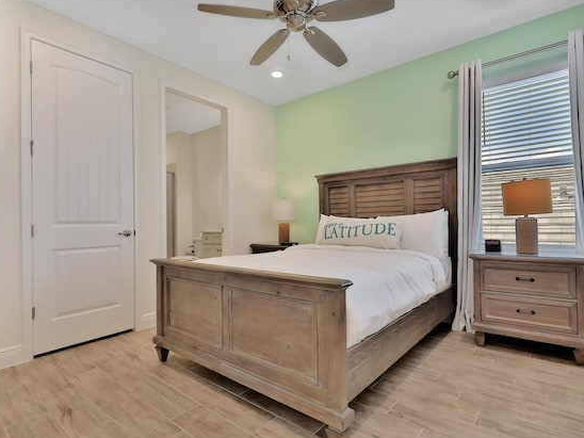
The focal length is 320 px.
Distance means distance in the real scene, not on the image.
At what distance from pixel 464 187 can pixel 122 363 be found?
10.1 feet

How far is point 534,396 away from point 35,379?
2993mm

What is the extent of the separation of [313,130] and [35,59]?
2.86 m

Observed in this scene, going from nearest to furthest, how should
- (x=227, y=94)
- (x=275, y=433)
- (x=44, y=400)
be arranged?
(x=275, y=433), (x=44, y=400), (x=227, y=94)

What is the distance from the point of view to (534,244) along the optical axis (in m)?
2.45

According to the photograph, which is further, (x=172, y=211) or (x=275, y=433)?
(x=172, y=211)

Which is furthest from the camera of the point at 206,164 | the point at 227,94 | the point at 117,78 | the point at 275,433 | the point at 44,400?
the point at 206,164

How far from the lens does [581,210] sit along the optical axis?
7.79 ft

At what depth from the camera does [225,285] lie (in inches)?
75.7

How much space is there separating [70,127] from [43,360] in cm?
182

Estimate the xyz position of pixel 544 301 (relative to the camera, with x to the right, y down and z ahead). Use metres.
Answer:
(1.78, 0.58, 2.28)

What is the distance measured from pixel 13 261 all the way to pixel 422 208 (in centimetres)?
350

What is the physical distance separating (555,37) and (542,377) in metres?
2.64

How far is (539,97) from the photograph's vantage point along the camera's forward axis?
9.09 ft

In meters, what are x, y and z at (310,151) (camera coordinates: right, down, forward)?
(0.25, -0.89, 4.30)

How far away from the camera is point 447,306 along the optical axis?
2.86 metres

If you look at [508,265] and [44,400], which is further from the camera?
[508,265]

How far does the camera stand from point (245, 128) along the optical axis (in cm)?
428

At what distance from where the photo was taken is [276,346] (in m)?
1.65

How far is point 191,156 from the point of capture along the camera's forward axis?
6261 mm

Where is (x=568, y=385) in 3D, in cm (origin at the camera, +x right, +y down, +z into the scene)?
(162, 98, 189)

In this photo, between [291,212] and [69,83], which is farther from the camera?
[291,212]

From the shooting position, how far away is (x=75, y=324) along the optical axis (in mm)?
2672
